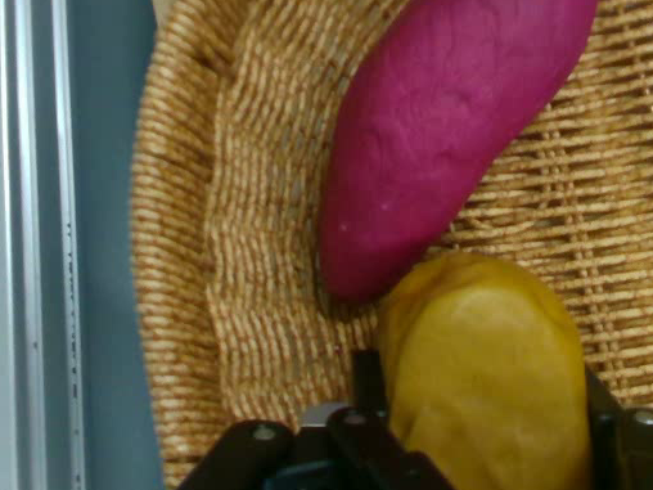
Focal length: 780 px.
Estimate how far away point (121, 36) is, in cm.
31.0
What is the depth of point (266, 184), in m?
0.230
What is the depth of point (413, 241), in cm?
20.4
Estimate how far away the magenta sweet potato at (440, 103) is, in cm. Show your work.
Real span ≈ 4.3 cm
Opposite edges: (373, 49), (501, 152)
Span in the image = sqrt((501 - 373)^2 + (152 - 49)^2) = 164 px
Depth = focal length * real span / span in the image = 780 * 4.3 / 164 = 20.5 cm
